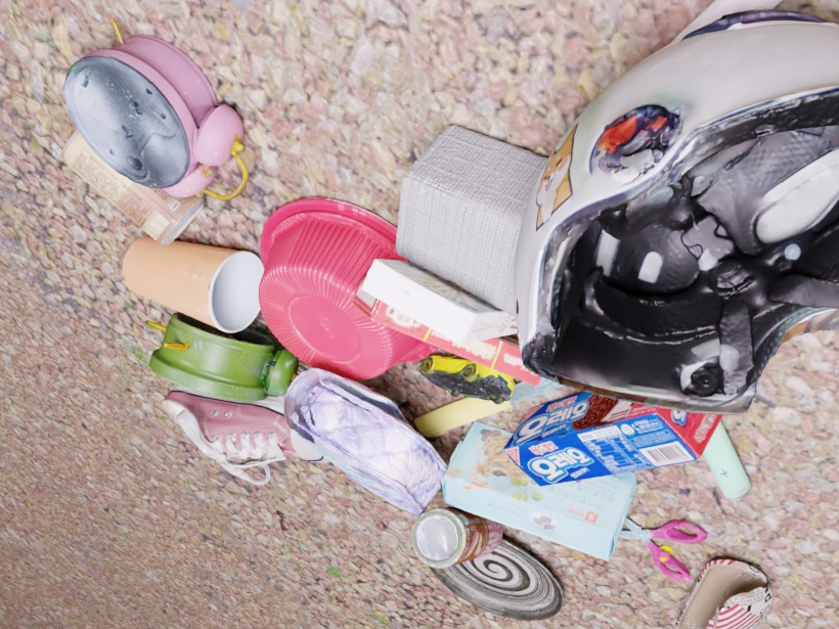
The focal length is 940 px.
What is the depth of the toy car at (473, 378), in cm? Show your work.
Edges: (420, 362), (510, 397)
Actual span parallel to the image plane ≈ 8.8 cm
Span in the image = √((510 - 420)² + (397 - 362)²) = 97 px
Depth = focal length × actual span / span in the image = 940 × 8.8 / 97 = 85.3 cm
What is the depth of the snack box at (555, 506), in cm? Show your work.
Edges: (449, 459), (626, 519)
Actual span parallel to the image plane ≈ 17.9 cm
Span in the image = √((626 - 449)² + (519 - 459)²) = 187 px
Depth = focal length × actual span / span in the image = 940 × 17.9 / 187 = 90.0 cm
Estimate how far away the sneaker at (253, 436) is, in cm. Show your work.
Edges: (165, 397), (323, 459)
Actual span parallel to the image plane ≈ 19.1 cm
Span in the image = √((323 - 165)² + (459 - 397)²) = 170 px
Depth = focal length × actual span / span in the image = 940 × 19.1 / 170 = 105.6 cm
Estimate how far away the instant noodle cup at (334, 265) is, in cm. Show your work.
Edges: (346, 203), (346, 377)
Actual span parallel to the image plane ≈ 15.6 cm
Span in the image = 377 - 203 = 174 px
Depth = focal length × actual span / span in the image = 940 × 15.6 / 174 = 84.3 cm
